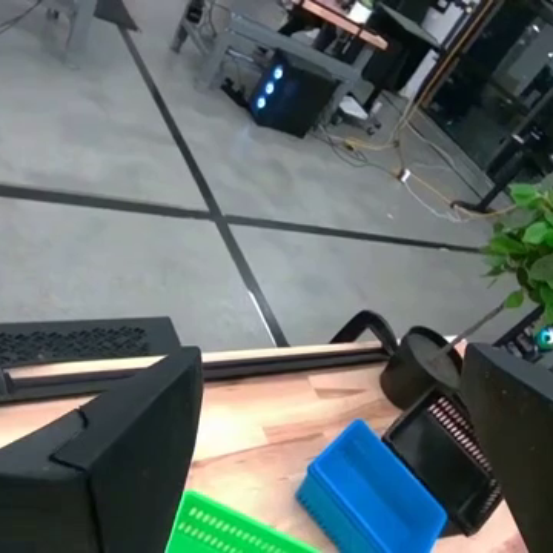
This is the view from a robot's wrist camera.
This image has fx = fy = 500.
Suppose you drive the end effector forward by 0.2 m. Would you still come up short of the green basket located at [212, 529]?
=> Yes.
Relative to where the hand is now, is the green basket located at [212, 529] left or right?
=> Left.
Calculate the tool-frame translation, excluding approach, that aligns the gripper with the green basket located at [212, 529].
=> 0.080 m to the left and 0.316 m down.
